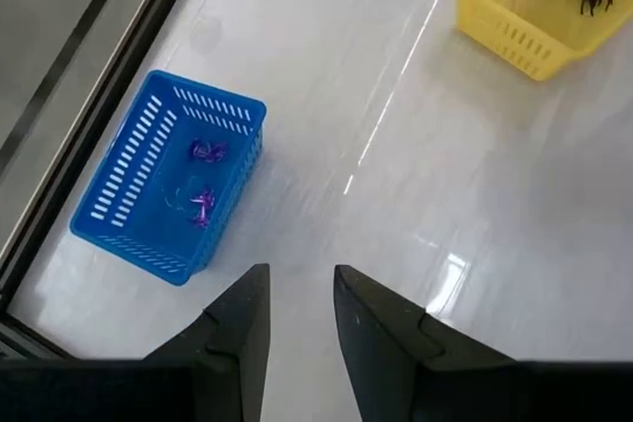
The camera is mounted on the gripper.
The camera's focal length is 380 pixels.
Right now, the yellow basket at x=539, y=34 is 275 mm from the gripper tips.
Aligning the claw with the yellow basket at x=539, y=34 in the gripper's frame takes 178 mm to the right and 84 mm up.
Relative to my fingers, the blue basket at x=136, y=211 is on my left.
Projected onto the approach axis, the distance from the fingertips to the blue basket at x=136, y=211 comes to 233 mm.
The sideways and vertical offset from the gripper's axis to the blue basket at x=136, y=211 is 132 mm to the left and 61 mm down.
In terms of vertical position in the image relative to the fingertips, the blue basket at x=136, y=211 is further up.
